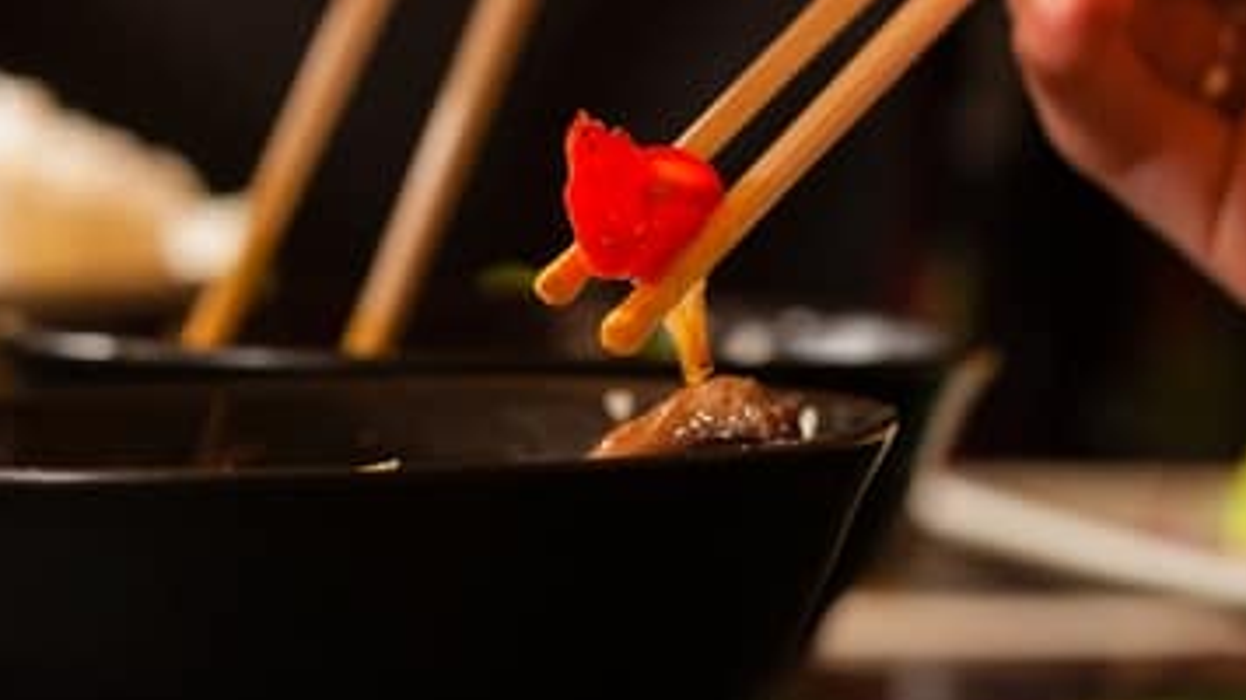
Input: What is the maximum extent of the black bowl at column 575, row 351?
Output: 6.4 inches
